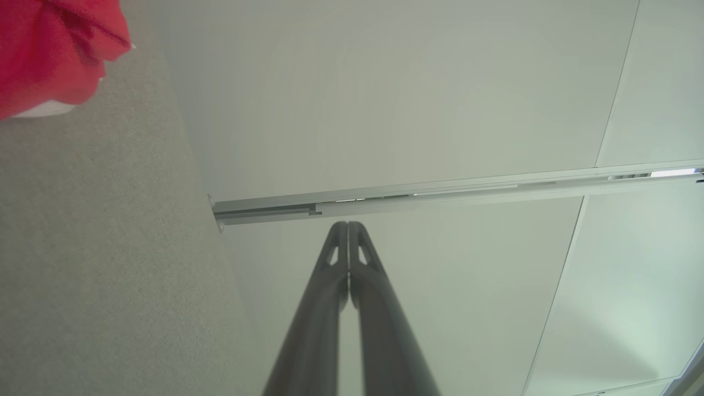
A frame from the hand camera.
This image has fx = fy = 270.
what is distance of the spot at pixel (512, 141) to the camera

0.650 m

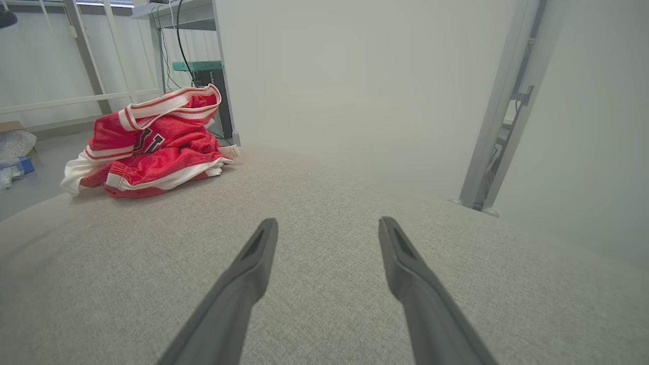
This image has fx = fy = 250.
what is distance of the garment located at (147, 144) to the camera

0.351 m

